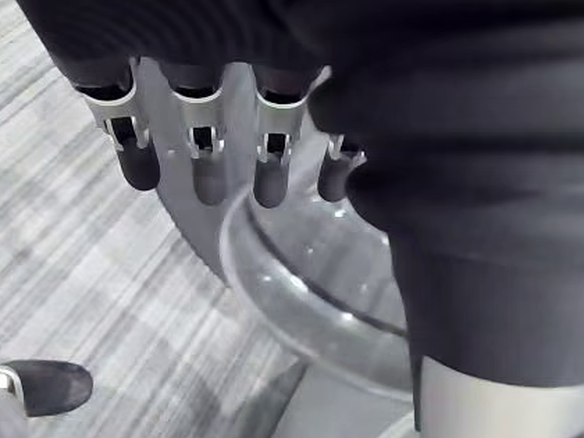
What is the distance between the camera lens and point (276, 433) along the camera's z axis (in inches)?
24.42

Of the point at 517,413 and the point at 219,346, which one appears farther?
the point at 219,346

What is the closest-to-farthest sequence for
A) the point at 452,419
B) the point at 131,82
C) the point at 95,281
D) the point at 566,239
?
the point at 566,239 < the point at 452,419 < the point at 131,82 < the point at 95,281

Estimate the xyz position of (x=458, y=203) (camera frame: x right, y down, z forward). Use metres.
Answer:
(0.021, -0.002, 0.054)

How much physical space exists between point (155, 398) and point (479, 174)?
59.7cm

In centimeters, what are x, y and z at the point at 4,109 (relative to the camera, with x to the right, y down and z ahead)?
(-38.9, -14.7, 58.4)

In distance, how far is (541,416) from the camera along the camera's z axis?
65mm

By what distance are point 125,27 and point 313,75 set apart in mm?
68

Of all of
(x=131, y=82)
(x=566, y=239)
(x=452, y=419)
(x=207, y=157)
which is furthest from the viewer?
(x=207, y=157)

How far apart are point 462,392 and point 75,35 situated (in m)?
0.090

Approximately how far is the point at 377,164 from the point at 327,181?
11.8 centimetres

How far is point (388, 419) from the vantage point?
46.4 centimetres

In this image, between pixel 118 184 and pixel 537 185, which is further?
pixel 118 184

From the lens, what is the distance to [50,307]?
1.727ft

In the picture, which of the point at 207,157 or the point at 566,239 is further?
the point at 207,157

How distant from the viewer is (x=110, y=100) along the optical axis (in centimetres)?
11.1

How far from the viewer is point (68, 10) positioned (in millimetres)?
67

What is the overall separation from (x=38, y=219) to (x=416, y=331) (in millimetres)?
600

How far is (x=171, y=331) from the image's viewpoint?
593 millimetres

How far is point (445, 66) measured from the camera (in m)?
0.049

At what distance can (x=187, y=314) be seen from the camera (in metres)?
0.613

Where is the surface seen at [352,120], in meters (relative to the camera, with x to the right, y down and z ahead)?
(0.008, -0.013, 0.058)

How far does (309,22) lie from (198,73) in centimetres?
8.3
